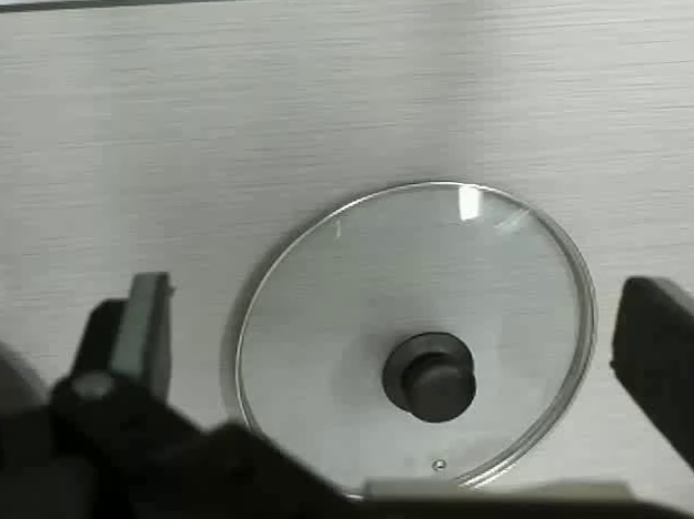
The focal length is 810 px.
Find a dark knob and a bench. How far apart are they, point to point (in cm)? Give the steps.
Dark knob: at (436, 379), depth ~ 50.4 cm
Bench: at (213, 99), depth ~ 48.1 cm
Offset across the image ~ 21.9 cm
Depth offset = 50.4 - 48.1 = 2.3 cm
Straight-line distance = sqrt(offset across the image**2 + depth offset**2) = sqrt(21.9**2 + 2.3**2) = 22.0 cm
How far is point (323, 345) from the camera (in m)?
0.549
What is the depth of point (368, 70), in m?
0.486
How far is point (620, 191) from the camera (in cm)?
53.5
